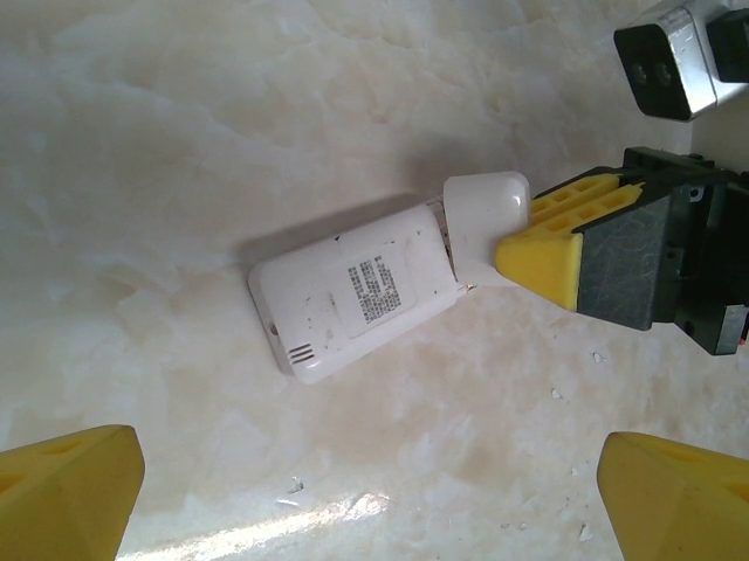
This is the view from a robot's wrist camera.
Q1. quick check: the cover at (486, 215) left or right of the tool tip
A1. right

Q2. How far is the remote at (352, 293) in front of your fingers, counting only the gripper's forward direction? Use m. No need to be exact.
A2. 0.11

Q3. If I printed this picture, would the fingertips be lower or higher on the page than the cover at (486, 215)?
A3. lower

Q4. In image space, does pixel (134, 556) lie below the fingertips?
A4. yes

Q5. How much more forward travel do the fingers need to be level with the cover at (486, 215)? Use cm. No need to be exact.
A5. 13

